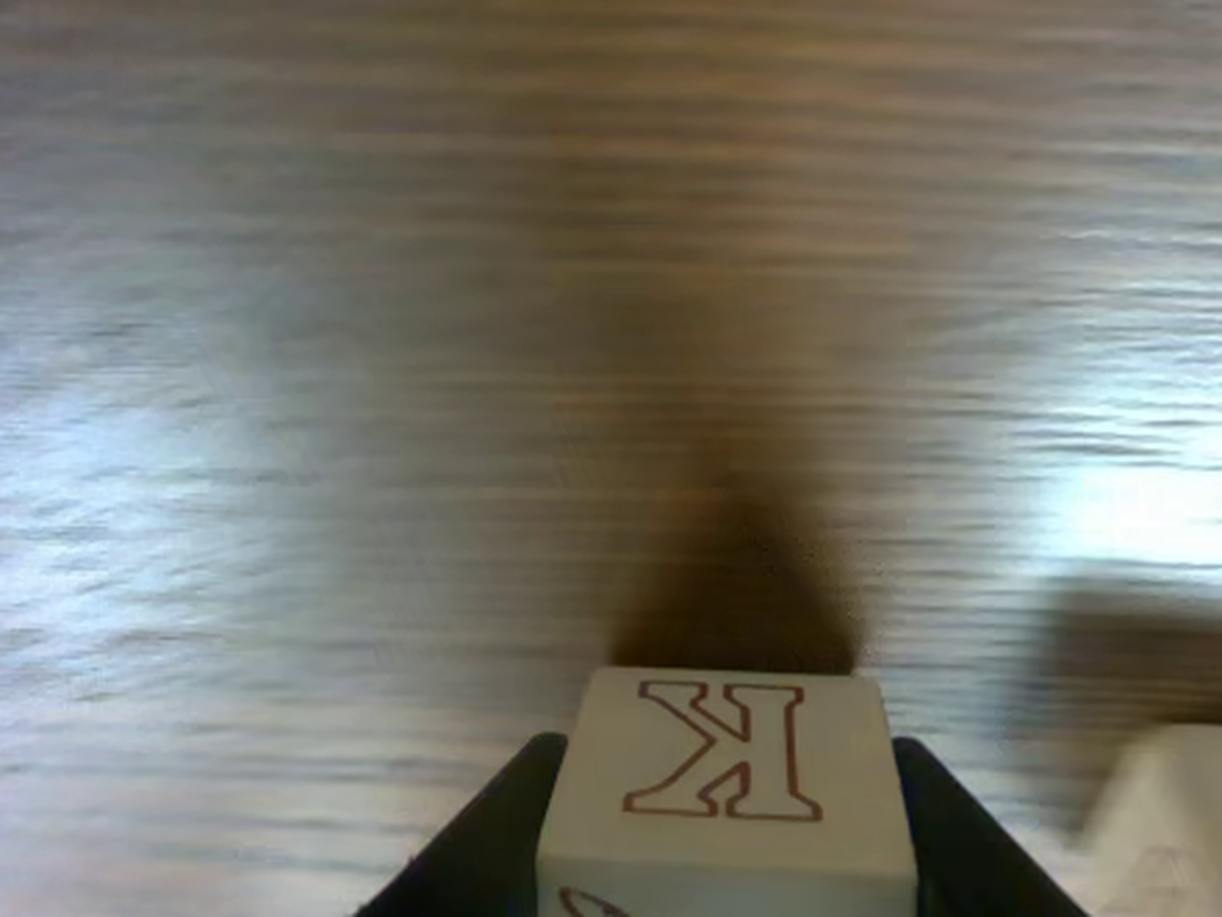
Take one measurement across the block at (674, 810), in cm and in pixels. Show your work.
Real size ≈ 3.0 cm
Endpoints: (550, 810), (904, 810)
Size in the image = 904 - 550 = 354 px
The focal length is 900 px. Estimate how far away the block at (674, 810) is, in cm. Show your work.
Depth = focal length × real size / size in the image = 900 × 3.0 / 354 = 7.6 cm
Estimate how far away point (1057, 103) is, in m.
0.065
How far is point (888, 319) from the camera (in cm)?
7.5
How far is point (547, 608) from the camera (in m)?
0.094
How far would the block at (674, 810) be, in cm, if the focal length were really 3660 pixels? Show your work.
Depth = focal length × real size / size in the image = 3660 × 3.0 / 354 = 31.0 cm
